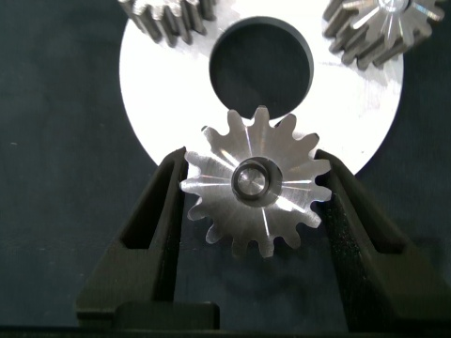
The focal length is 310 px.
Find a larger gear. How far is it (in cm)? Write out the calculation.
Pixel: (256, 189)
Edges: (180, 184), (314, 179)
Apparent size = √((314 − 180)² + (184 − 179)²) = 134 px
Real size ≈ 4.2 cm
Distance = focal length × real size ÷ apparent size = 310 × 4.2 ÷ 134 = 9.7 cm
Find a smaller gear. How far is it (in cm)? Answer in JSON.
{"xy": [378, 27], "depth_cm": 11.5}
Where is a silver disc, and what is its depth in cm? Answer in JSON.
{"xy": [347, 108], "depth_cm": 14.4}
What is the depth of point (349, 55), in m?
0.136
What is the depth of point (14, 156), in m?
0.155
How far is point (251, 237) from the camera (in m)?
0.096
